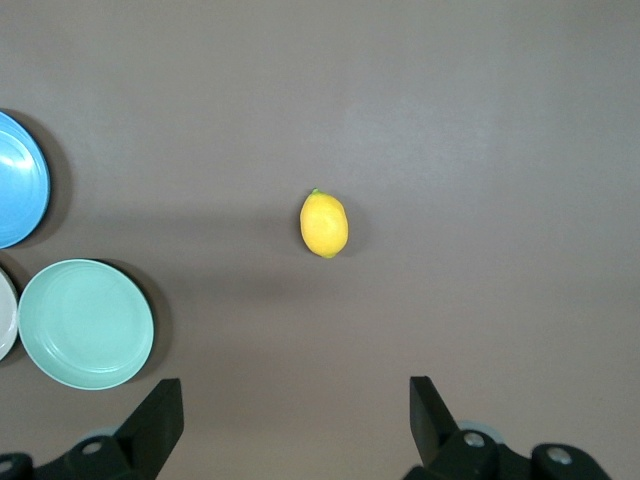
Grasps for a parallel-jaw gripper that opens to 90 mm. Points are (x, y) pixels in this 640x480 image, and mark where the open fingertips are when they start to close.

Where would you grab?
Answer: [[293, 223], [354, 222]]

